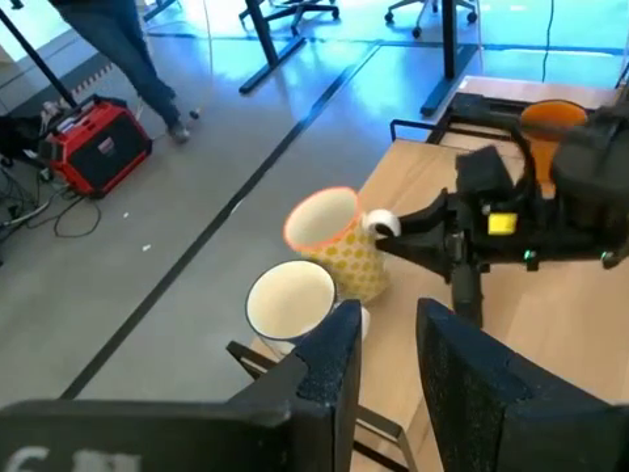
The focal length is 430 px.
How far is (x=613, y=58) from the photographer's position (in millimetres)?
2352

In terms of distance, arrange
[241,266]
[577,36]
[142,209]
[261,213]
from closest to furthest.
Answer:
1. [241,266]
2. [261,213]
3. [142,209]
4. [577,36]

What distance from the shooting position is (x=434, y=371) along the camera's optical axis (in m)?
0.087

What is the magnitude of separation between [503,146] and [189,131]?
2.359 meters

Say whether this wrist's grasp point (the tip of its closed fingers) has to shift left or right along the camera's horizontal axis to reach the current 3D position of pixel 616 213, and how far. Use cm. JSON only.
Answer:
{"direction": "right", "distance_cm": 20.6}

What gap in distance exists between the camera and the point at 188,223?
2.161 metres

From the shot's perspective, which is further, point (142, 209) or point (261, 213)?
point (142, 209)

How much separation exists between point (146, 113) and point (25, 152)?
77.1 centimetres

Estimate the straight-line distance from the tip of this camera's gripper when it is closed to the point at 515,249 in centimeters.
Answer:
28.1

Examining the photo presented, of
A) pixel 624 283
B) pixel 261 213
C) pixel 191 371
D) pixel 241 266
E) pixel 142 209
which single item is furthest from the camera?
pixel 142 209

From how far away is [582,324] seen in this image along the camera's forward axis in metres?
0.533

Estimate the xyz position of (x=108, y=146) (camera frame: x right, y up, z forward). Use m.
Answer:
(-1.110, 0.485, 2.376)

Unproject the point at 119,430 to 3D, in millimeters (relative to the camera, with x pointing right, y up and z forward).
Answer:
(-16, -16, 37)

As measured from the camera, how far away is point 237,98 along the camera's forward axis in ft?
9.694

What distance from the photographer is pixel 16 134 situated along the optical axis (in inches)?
100.63

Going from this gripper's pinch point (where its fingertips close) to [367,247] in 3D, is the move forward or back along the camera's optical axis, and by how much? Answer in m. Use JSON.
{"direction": "forward", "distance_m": 0.301}

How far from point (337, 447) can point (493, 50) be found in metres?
3.156

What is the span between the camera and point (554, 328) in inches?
21.28

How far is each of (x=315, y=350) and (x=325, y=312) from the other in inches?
11.32

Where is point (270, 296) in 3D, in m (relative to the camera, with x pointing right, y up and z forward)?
(-0.039, -0.055, 0.386)

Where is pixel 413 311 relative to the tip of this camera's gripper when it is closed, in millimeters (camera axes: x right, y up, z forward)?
(88, -61, 342)

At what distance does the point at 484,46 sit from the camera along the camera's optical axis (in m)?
2.771

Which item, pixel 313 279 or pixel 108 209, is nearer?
pixel 313 279

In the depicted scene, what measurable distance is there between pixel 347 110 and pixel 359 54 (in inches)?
27.83

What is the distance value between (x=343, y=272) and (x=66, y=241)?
2286mm

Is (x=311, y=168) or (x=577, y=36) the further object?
(x=577, y=36)

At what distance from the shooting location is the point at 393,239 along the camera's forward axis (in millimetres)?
402
